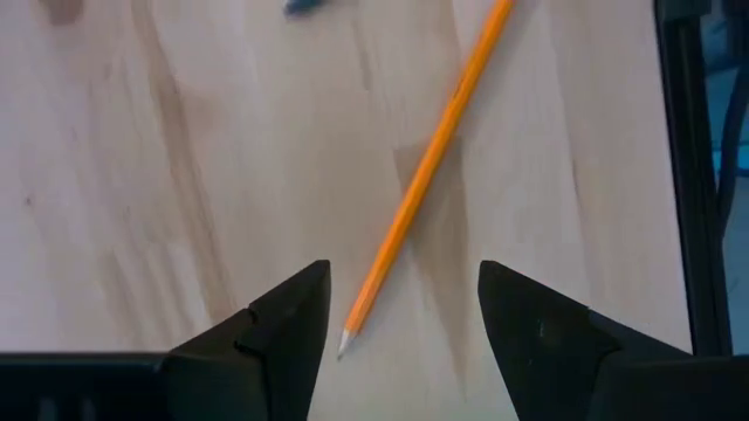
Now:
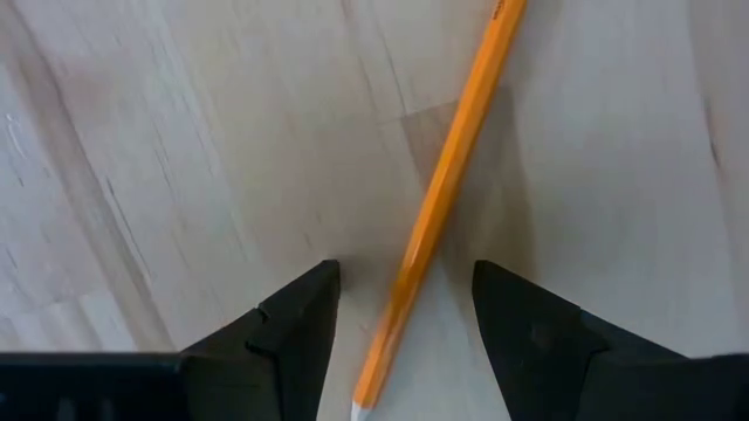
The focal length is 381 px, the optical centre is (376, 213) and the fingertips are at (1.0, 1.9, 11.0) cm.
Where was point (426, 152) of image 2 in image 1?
[406, 173]
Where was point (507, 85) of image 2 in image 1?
[458, 137]
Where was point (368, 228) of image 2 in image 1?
[364, 216]
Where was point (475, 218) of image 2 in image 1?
[432, 218]
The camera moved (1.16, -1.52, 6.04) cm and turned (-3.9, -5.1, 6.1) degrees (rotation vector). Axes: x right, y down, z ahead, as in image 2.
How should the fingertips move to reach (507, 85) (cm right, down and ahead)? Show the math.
Match in image 1: (458, 137)
Lens distortion: small
Without the rotation = (458, 137) rotated by (3.9, 5.1, -6.1) degrees = (486, 97)
Shift in x = 486 - 507 = -21 px
Pixels from centre = 486 - 376 = 110 px
Depth = (focal length * move right - pixels from centre * move ahead) / shift = (381 * 1.16 - 110 * 6.04) / (-21) = (441.96 - 664.4) / (-21) = -222.44 / (-21) = 10.6 cm
Right of the camera = (x - centre x) * depth / focal length = (507 - 376) * 10.6 / 381 = 3.6 cm
Down from the camera = (y - centre y) * depth / focal length = (85 - 213) * 10.6 / 381 = -3.6 cm
Offset = (right, down, depth) - fingertips = (3.6, -3.6, 10.6) - (1.0, 1.9, 11.0) = (2.6, -5.5, -0.4) cm
Would the fingertips close on that exact spot? no
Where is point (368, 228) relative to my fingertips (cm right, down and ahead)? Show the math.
Match in image 1: (364, 216)
Lens distortion: small
Without the rotation = (364, 216) rotated by (3.9, 5.1, -6.1) degrees = (397, 190)
Shift in y = 190 - 228 = -38 px
Pixels from centre = 190 - 213 = -23 px
Depth = (focal length * move down - pixels from centre * move ahead) / shift = (381 * (-1.52) - (-23) * 6.04) / (-38) = (-579.12 - (-138.92)) / (-38) = -440.2 / (-38) = 11.6 cm
Right of the camera = (x - centre x) * depth / focal length = (368 - 376) * 11.6 / 381 = -0.2 cm
Down from the camera = (y - centre y) * depth / focal length = (228 - 213) * 11.6 / 381 = 0.5 cm
Offset = (right, down, depth) - fingertips = (-0.2, 0.5, 11.6) - (1.0, 1.9, 11.0) = (-1.2, -1.4, 0.6) cm
Would the fingertips close on that exact spot? maybe
